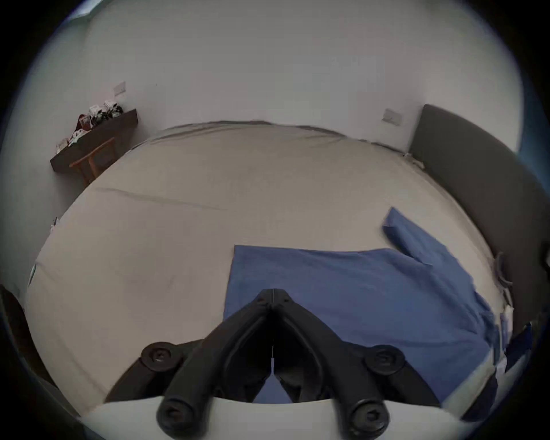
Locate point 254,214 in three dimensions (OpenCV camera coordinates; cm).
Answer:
(-4.3, -1.3, 34.0)

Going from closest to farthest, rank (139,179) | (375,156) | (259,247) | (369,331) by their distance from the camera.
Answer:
(369,331), (259,247), (139,179), (375,156)

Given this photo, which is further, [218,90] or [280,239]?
[218,90]

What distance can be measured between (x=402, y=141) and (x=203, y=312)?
1560 mm

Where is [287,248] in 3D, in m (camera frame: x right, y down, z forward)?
(0.022, 0.049, 0.284)

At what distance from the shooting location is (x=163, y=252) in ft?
0.826

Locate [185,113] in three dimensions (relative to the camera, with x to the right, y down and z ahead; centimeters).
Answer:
(-64.6, -77.9, 89.4)

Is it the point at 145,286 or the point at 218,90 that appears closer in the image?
the point at 145,286

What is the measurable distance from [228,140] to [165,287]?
0.667 m

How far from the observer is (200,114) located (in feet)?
3.006

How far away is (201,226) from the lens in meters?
0.306

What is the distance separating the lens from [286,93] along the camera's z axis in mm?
826

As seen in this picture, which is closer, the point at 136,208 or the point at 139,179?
the point at 136,208

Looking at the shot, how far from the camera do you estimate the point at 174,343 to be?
0.151 metres

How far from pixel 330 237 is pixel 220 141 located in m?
0.645

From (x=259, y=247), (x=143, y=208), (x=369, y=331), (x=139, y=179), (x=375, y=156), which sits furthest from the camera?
(x=375, y=156)

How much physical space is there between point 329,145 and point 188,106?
3.248ft

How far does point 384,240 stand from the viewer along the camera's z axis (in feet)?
1.024

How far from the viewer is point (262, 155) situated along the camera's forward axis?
564 millimetres

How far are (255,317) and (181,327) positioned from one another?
17.9 cm

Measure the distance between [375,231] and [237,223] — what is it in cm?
30.9

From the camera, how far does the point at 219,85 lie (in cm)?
77.6

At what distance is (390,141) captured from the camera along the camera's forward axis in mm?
974
